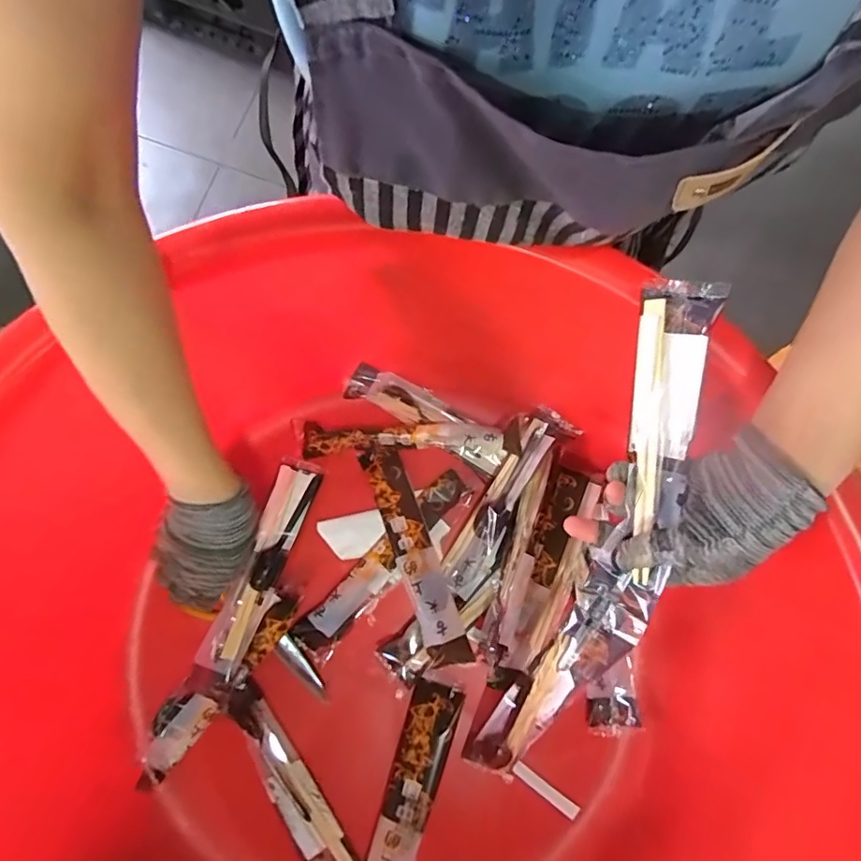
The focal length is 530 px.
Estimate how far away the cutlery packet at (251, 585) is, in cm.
52.5
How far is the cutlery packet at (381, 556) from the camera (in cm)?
53.1
